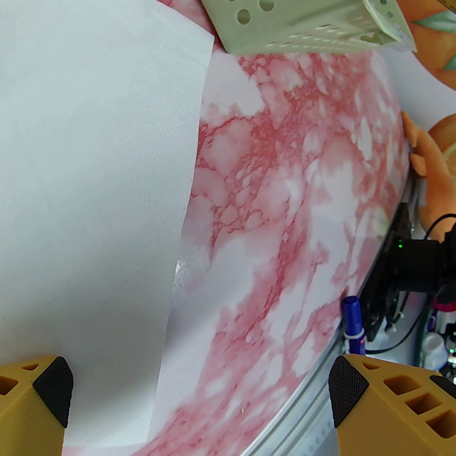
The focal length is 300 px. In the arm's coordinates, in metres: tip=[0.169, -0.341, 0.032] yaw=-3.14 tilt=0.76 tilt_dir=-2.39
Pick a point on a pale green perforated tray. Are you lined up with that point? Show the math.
Pale green perforated tray: at (248, 26)
Spot straight below the gripper: (143, 342)
Gap right in the image ≈ 0.033 m
Gap up in the image ≈ 0.139 m
Image right, in the arm's axes = (cos(yaw), sin(yaw)) = (cos(-3.14), sin(-3.14)) = (-1.000, -0.002)
Image up, in the arm's axes = (-sin(yaw), cos(yaw)) = (0.002, -1.000)
Move = gap right × image right + gap up × image up = 0.033 × (-1.000, -0.002) + 0.139 × (0.002, -1.000) = (-0.033, -0.139) m
Goal = tip + move = (0.169, -0.341) + (-0.033, -0.139) = (0.136, -0.480) m
Distance to move = √((-0.033)² + (-0.139)²) = 0.143 m
Lined up (within 0.02 m)? 0.143 ≥ 0.02, so no
